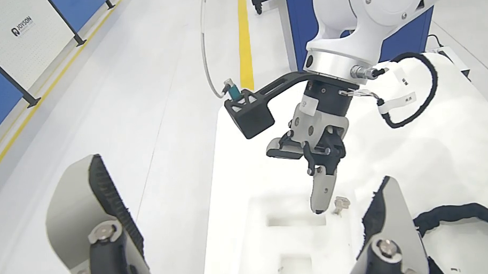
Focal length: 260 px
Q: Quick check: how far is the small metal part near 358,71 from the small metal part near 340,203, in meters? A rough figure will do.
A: approximately 0.27 m
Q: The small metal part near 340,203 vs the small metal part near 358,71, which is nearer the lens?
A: the small metal part near 358,71
